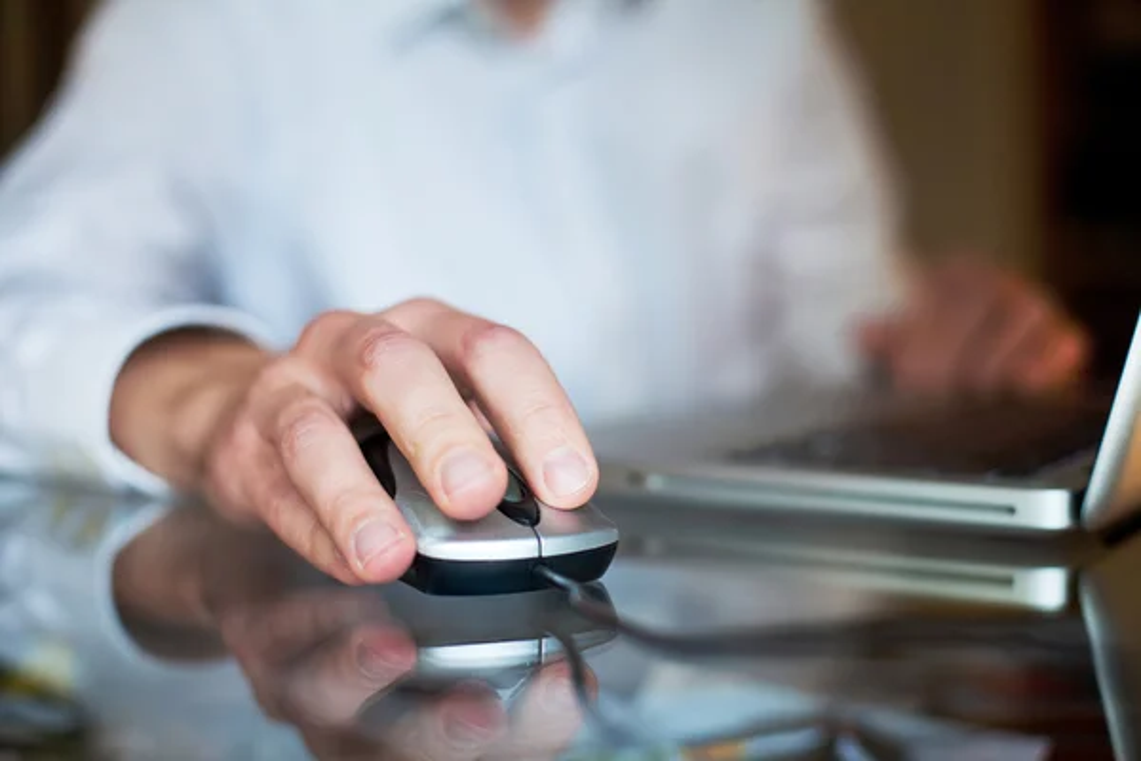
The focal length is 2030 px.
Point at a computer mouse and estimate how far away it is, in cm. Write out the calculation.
Pixel: (491, 535)
Edges: (366, 459), (607, 567)
Apparent size = sqrt((607 - 366)^2 + (567 - 459)^2) = 264 px
True size ≈ 7.0 cm
Distance = focal length * true size / apparent size = 2030 * 7.0 / 264 = 53.8 cm
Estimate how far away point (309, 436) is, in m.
0.571
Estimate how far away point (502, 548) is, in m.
0.531
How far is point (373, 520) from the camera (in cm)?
53.4
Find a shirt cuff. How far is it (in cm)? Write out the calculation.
Pixel: (94, 383)
Edges: (40, 455), (206, 305)
Apparent size = sqrt((206 - 40)^2 + (455 - 305)^2) = 224 px
True size ≈ 8.7 cm
Distance = focal length * true size / apparent size = 2030 * 8.7 / 224 = 78.8 cm
